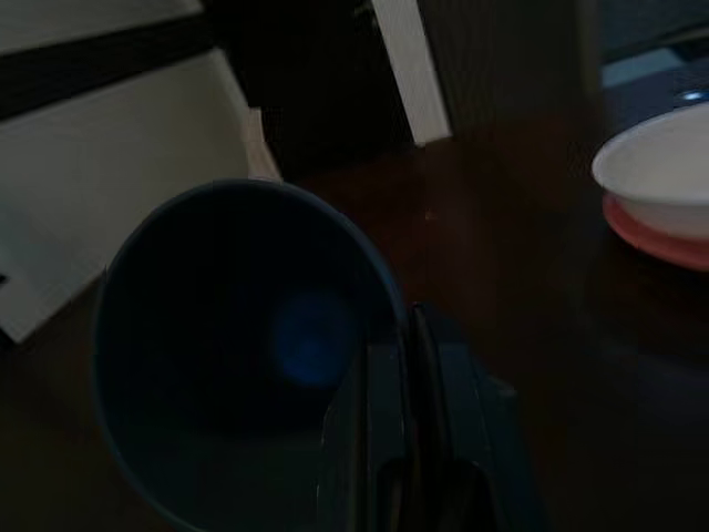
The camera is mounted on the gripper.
- Tell me if the surface at (373, 372) is farther away than the surface at (189, 481). Answer yes or no.
- no
- Which one is less deep in the scene, the surface at (602, 153) or the surface at (459, 207)?
- the surface at (602, 153)
- Work out which of the surface at (672, 238) and the surface at (562, 239) is closer to the camera.
- the surface at (672, 238)
- What's the depth to the surface at (486, 430)?
- 7.0 centimeters
- I'm wondering how far the surface at (486, 430) is from the surface at (562, 239).
- 34.0 centimeters
